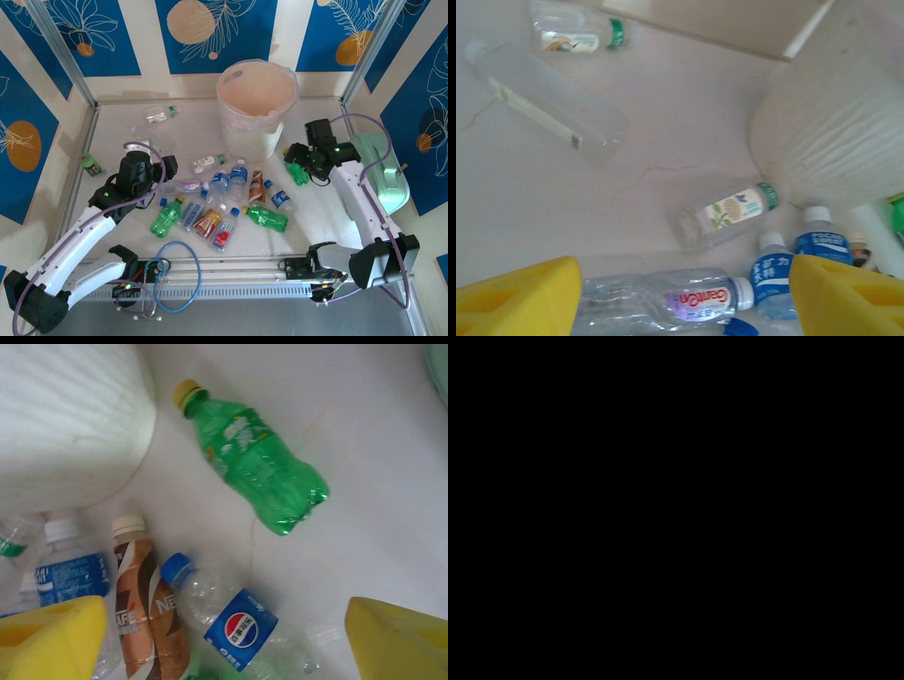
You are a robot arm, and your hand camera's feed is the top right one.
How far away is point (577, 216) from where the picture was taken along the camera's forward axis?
11.98 inches

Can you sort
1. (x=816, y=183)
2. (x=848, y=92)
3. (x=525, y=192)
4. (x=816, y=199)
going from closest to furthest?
(x=848, y=92) → (x=525, y=192) → (x=816, y=183) → (x=816, y=199)

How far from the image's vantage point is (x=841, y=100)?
275 mm

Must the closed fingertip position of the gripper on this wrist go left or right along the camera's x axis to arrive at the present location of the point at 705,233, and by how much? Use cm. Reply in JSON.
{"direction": "right", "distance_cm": 2.4}

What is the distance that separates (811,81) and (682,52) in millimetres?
266

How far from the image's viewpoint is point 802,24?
0.550 metres

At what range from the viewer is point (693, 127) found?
42.1 cm

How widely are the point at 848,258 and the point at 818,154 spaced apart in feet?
0.413

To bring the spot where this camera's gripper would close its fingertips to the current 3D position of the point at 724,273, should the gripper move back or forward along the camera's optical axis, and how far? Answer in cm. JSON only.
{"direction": "forward", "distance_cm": 18.8}

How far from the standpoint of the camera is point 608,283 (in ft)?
0.816

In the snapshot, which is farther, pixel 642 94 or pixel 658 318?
pixel 642 94

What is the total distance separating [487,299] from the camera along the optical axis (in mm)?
71

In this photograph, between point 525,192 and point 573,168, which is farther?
point 573,168

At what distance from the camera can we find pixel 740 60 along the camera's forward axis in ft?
1.789

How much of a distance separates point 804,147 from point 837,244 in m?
0.120

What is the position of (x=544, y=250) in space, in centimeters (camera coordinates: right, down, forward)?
(-13.8, 8.4, 27.8)

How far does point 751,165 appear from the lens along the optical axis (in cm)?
42.1

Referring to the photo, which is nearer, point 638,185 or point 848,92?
point 848,92

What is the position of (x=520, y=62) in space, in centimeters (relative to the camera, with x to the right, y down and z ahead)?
(-18.9, -12.4, 32.2)

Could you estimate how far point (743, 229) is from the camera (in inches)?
12.01

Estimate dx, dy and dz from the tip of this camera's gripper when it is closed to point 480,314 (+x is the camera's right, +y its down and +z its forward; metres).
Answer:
(-0.046, -0.003, -0.033)

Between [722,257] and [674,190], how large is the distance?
10.2 cm

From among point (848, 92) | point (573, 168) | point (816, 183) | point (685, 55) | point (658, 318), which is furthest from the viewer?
point (685, 55)

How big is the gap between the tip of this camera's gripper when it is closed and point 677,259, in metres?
0.234

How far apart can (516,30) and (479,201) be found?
27.4cm

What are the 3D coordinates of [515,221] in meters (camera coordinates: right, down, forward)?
(-0.170, 0.056, 0.282)

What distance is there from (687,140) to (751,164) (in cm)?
10.4
